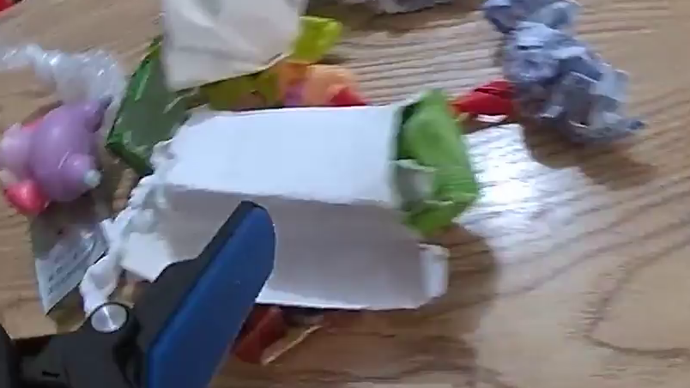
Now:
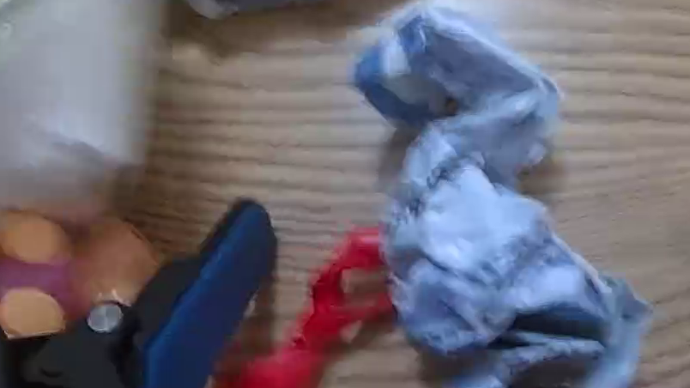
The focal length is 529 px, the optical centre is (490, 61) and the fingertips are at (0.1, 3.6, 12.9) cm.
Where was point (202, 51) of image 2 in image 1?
[387, 33]
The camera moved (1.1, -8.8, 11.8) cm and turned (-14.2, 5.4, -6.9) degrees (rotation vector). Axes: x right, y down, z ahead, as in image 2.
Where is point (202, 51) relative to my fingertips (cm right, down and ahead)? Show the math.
Match in image 1: (387, 33)
Lens distortion: large, but it mostly cancels out here
Corrected for the turn = (387, 33) rotated by (14.2, -5.4, 6.9) degrees = (340, -122)
Parallax in y = -122 - 51 = -173 px
Pixels from centre = -122 - 61 = -183 px
Depth = (focal length · move down - pixels from centre · move ahead) / parallax = (529 · (-8.8) - (-183) · 11.8) / (-173) = (-4655.2 - (-2159.4)) / (-173) = -2495.8 / (-173) = 14.4 cm
Right of the camera ≈ -8.7 cm
Down from the camera ≈ -0.3 cm
From the fingertips = (right, down, depth) - fingertips = (-8.7, -0.3, 14.4) - (0.1, 3.6, 12.9) = (-8.8, -3.9, 1.5) cm
Is that point where the fingertips would close? no
